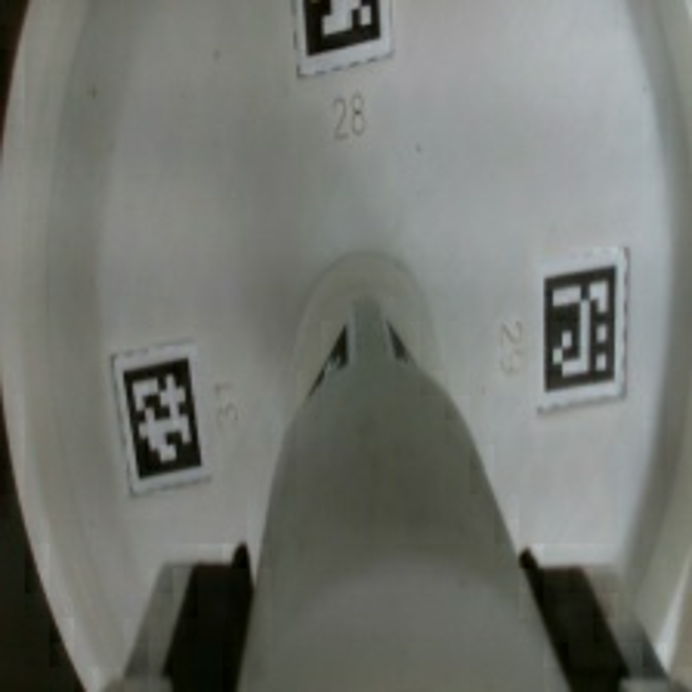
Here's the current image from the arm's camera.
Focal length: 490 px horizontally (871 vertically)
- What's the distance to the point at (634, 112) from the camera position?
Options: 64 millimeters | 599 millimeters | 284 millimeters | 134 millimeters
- 134 millimeters
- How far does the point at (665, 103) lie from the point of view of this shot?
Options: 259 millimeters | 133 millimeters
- 133 millimeters
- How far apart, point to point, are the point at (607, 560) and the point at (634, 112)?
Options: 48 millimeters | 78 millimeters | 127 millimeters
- 78 millimeters
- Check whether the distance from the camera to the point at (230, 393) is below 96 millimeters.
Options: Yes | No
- No
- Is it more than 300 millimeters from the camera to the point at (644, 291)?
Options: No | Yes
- No
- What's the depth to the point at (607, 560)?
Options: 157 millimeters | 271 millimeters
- 157 millimeters
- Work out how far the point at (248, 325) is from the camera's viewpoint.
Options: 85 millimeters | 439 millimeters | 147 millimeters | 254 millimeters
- 147 millimeters
